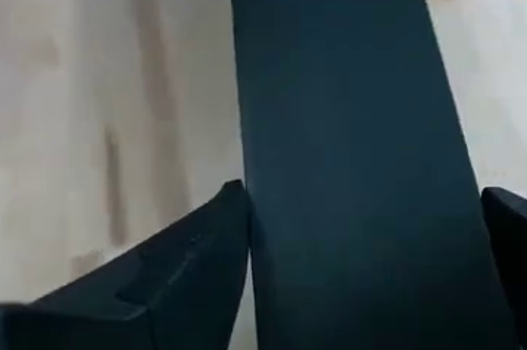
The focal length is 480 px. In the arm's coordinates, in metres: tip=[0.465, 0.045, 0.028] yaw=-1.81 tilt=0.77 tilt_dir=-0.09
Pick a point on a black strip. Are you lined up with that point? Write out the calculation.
Black strip: at (382, 312)
Spot straight below the gripper: (372, 208)
Gap right in the picture: about 0.003 m
Gap up in the picture: about -0.023 m
Picture right, in the arm's axes = (cos(yaw), sin(yaw)) = (cos(-1.81), sin(-1.81)) = (-0.237, -0.972)
Picture up, in the arm's axes = (-sin(yaw), cos(yaw)) = (0.972, -0.237)
Move = gap right * picture right + gap up * picture up = 0.003 * (-0.237, -0.972) + (-0.023) * (0.972, -0.237) = (-0.023, 0.003) m
New position = tip + move = (0.465, 0.045) + (-0.023, 0.003) = (0.442, 0.048) m
Length of the move = sqrt((-0.023)^2 + 0.003^2) = 0.023 m
Lined up (within 0.02 m)? 0.023 >= 0.02, so no
